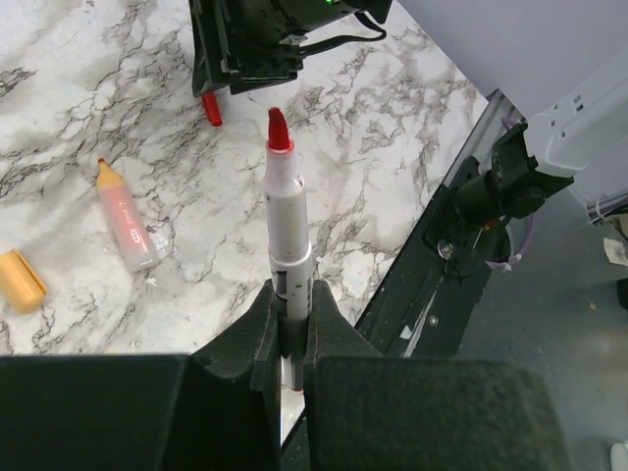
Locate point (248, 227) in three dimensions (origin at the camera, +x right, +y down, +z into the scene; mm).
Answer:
(-68, -13, 382)

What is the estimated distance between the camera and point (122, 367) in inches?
1.30

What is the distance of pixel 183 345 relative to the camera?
318 mm

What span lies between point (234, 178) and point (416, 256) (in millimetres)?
239

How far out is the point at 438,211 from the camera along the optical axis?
51.6 cm

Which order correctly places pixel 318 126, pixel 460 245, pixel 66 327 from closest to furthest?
pixel 66 327
pixel 318 126
pixel 460 245

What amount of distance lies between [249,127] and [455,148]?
1.107 feet

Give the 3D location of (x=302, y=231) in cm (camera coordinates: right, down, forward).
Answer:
(-0.3, -0.2, 8.9)

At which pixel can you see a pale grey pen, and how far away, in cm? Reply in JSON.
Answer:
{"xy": [287, 210], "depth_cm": 8.3}

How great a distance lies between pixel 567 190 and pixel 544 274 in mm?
226

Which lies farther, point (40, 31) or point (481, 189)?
point (481, 189)

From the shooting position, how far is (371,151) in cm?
50.2

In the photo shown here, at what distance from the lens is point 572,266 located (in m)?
0.641

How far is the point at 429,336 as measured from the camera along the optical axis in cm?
44.3

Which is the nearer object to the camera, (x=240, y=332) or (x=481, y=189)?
(x=240, y=332)

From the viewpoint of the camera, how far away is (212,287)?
1.132 ft

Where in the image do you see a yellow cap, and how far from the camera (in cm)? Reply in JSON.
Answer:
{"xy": [22, 280], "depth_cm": 26.4}

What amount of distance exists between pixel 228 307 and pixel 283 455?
0.437 feet

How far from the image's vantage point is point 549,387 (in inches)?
20.23
